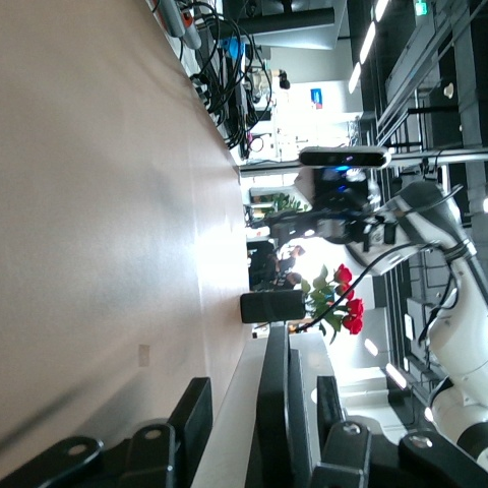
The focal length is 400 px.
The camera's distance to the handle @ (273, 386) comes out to 0.173 metres.
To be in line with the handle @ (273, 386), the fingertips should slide 0.003 metres to the right.
